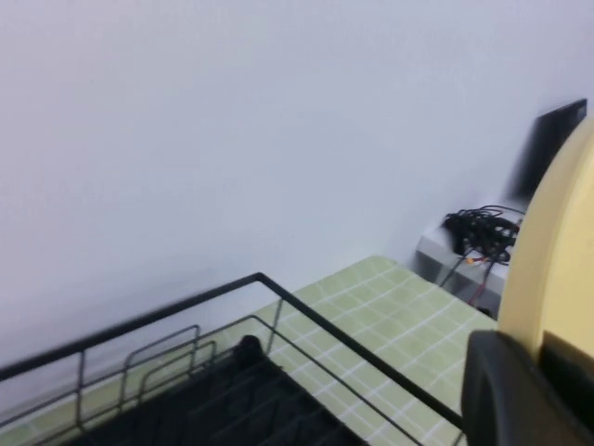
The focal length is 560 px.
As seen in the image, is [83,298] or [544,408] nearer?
[544,408]

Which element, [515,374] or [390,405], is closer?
[515,374]

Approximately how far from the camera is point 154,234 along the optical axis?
54.1 centimetres

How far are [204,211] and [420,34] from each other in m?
0.334

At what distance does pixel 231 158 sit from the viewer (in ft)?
1.837

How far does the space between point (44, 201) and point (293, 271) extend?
380mm

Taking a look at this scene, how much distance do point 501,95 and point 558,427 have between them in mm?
904

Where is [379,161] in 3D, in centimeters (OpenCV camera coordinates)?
(11.4, -9.9, 75.3)

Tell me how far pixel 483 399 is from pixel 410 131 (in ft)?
2.307

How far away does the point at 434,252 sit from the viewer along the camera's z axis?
100.7 centimetres

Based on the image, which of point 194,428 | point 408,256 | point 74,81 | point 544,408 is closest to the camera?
point 544,408

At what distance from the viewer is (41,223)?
0.444m

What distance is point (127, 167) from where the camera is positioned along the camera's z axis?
0.478 metres

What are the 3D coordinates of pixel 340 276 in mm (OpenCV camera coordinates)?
(74, 65, 888)

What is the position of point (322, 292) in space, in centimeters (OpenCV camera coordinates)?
(4.3, 8.5, 83.8)

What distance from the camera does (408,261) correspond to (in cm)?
99.2

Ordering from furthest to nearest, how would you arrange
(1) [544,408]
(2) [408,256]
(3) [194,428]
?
(2) [408,256]
(3) [194,428]
(1) [544,408]

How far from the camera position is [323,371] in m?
0.704

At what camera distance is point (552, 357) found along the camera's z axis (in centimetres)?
9.8

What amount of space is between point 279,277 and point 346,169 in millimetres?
164

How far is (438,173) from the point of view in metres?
0.890

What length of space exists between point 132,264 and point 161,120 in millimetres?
146

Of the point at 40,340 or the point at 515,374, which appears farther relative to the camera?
the point at 40,340
